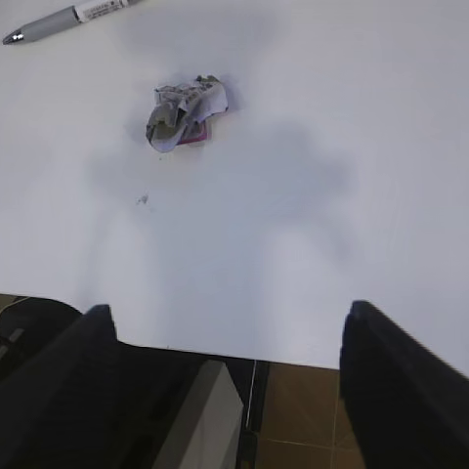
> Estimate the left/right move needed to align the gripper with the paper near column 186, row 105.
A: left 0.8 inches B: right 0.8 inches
A: left 0.8 inches
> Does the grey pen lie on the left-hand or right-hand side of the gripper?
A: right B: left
B: left
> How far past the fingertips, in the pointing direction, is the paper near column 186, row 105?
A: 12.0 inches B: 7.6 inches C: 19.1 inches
B: 7.6 inches
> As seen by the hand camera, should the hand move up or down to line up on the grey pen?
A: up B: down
A: up
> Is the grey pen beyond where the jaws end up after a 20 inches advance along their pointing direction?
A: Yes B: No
B: No
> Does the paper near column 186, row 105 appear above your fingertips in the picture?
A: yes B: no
A: yes
